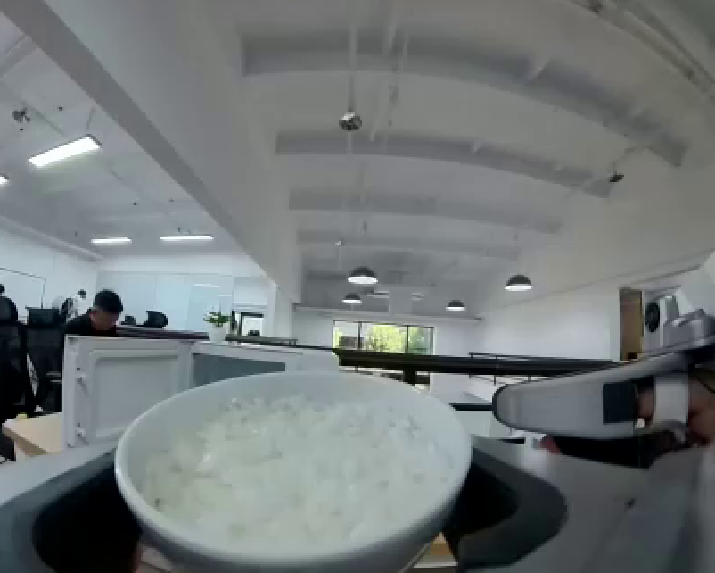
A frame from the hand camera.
**Question:** Depth check: which is nearer the camera, point <494, 161> or the bowl located at <295, 481>?
**Answer:** The bowl located at <295, 481>.

**Question:** Depth check: which is nearer the camera, point <280, 454> or point <380, 363>?
**Answer:** Point <280, 454>.

**Question:** Depth check: which is nearer the camera, point <478, 448> or point <286, 359>?
**Answer:** Point <478, 448>.

**Question:** Depth check: which is nearer the camera, point <348, 311> or point <498, 204>?
**Answer:** Point <498, 204>.

**Question:** What's the as-the-crow-flies distance from the bowl located at <295, 481> to point <478, 448>?
**Answer:** 0.061 m.

**Question:** Point <286, 359> is how far from point <280, 454>?
**Answer:** 0.630 m.

